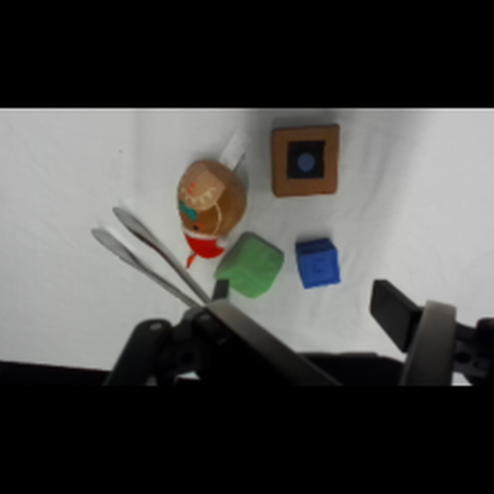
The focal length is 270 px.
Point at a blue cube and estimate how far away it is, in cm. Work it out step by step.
Location: (316, 263)
Edge pixels: (313, 238), (321, 284)
Apparent size = sqrt((321 - 313)**2 + (284 - 238)**2) = 47 px
Actual size ~ 7.4 cm
Distance = focal length * actual size / apparent size = 270 * 7.4 / 47 = 42.5 cm
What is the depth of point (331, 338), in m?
0.506
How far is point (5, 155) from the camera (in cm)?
40.5
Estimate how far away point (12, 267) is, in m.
0.469
